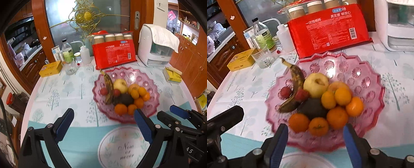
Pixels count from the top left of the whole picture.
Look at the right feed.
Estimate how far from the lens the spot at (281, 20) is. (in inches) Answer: around 24.5 inches
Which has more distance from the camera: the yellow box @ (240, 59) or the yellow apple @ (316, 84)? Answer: the yellow box
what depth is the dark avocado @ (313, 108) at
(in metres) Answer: around 0.275 metres
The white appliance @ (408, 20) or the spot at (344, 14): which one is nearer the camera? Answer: the white appliance @ (408, 20)
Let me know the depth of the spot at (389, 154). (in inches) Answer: around 8.1 inches
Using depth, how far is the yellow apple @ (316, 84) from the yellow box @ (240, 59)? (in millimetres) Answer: around 495 millimetres
